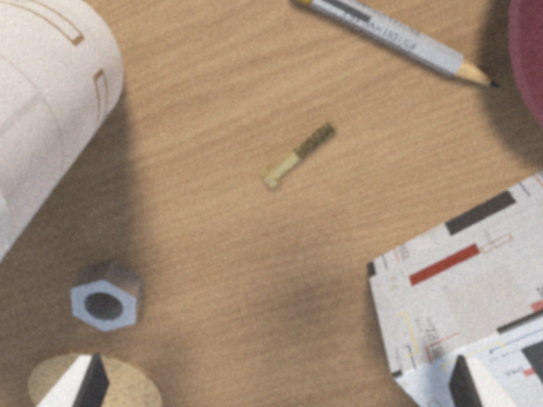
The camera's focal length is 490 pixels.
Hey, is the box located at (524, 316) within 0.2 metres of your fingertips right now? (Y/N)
Y.

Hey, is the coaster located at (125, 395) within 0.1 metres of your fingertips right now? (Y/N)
N.

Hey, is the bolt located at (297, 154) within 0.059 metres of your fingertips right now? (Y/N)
N.

